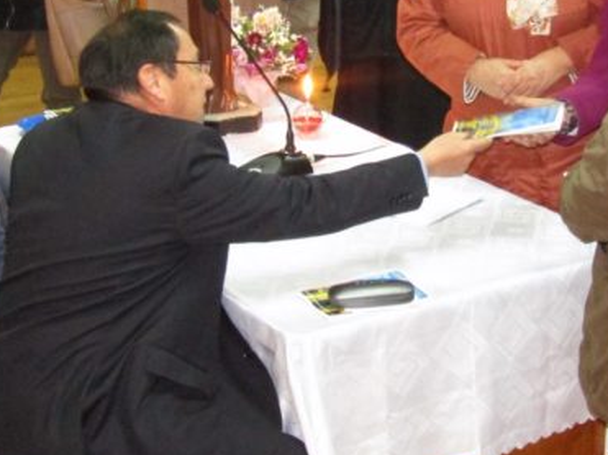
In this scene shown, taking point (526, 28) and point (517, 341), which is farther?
point (526, 28)

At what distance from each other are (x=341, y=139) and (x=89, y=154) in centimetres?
100

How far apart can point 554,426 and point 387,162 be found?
0.56m

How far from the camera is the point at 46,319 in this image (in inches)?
93.9

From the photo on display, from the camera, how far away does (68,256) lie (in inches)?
92.9

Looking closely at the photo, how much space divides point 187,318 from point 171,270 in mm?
83

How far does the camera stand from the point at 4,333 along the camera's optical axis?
2.45 m

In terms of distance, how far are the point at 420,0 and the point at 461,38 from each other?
0.42 ft

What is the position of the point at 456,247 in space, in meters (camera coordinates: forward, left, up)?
(2.65, -0.28, -0.04)

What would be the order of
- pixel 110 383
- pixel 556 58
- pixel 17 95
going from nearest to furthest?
pixel 110 383
pixel 556 58
pixel 17 95

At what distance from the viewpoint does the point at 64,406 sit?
235cm

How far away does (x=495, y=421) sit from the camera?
8.25 ft

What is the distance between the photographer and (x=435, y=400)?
8.04ft

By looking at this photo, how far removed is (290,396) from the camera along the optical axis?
2374mm

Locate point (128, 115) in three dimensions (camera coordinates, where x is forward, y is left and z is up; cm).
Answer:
(238, 29, 18)

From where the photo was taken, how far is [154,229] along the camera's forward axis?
232cm

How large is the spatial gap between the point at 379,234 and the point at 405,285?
0.31 metres

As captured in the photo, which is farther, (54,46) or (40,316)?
(54,46)

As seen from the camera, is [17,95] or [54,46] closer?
[54,46]

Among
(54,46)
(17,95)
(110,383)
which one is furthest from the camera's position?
(17,95)

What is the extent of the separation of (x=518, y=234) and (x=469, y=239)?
9 cm

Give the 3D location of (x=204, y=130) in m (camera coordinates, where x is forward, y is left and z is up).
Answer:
(2.38, 0.16, 0.16)

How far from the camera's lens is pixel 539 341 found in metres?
2.52
